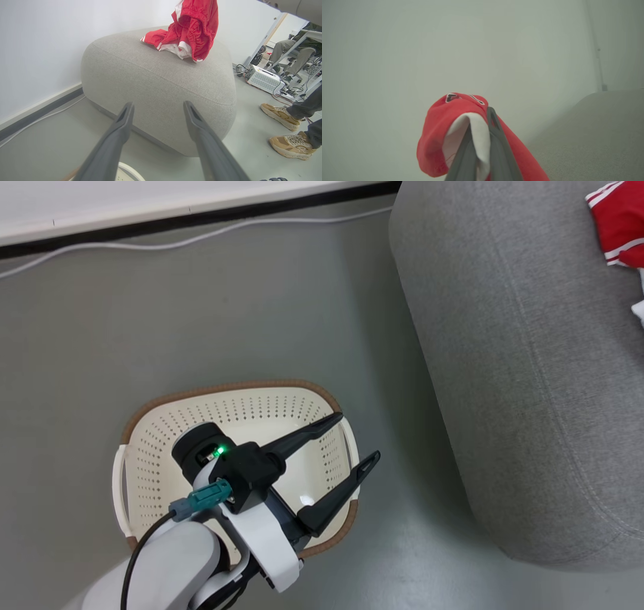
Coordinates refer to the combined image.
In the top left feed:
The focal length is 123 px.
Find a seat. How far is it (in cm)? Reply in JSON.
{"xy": [161, 75], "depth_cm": 34.3}
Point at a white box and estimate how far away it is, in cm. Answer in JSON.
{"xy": [264, 82], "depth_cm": 122.4}
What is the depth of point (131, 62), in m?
0.363
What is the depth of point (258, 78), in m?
1.231
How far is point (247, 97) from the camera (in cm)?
107.3
